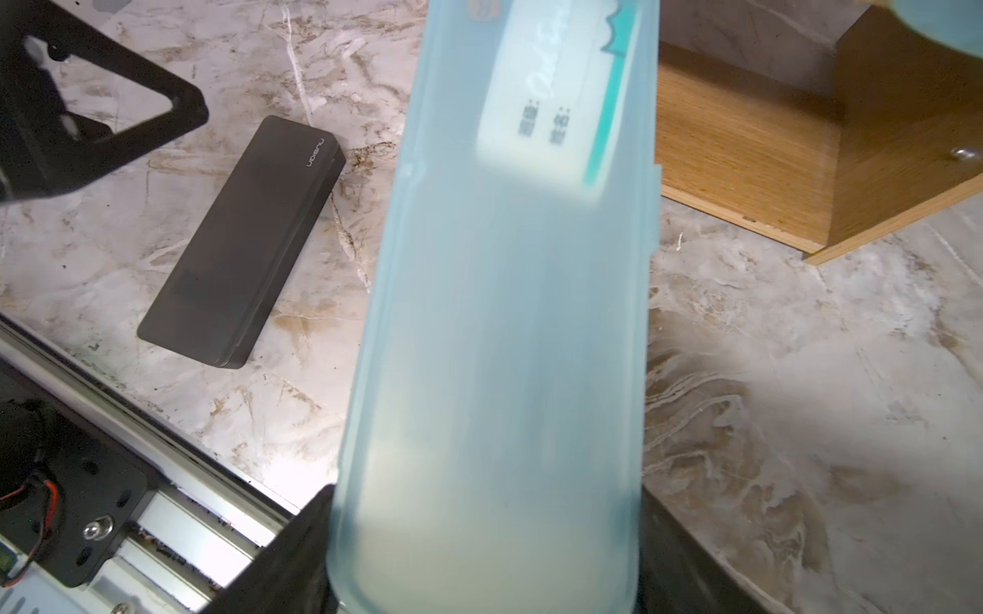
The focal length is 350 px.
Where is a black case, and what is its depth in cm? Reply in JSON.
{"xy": [206, 316], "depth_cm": 24.9}
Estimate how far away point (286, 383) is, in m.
0.262
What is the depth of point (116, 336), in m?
0.272
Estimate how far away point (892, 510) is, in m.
0.240
